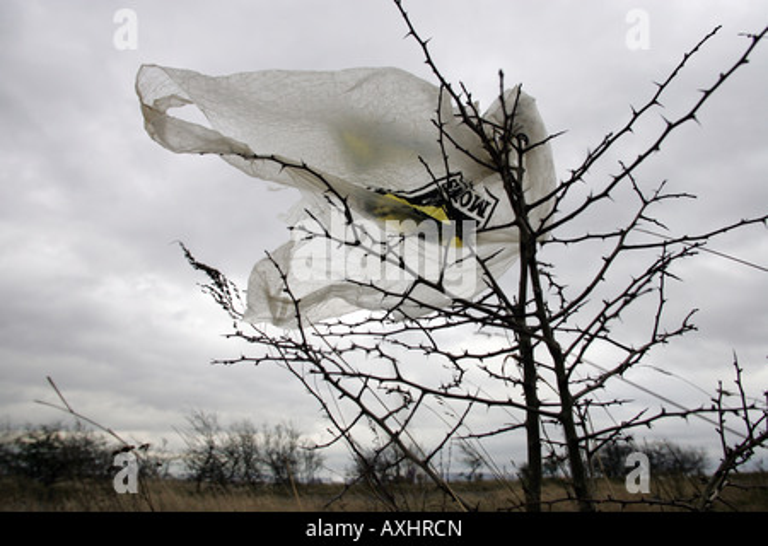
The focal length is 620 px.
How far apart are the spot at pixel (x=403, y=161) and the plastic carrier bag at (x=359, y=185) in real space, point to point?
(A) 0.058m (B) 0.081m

(A)

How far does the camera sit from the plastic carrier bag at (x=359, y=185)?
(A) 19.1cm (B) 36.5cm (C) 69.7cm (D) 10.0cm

(C)

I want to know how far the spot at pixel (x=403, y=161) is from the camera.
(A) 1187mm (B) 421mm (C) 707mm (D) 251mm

(C)

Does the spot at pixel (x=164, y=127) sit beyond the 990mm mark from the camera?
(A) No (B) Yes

(A)

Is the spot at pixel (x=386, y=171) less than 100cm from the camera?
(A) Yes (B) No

(A)

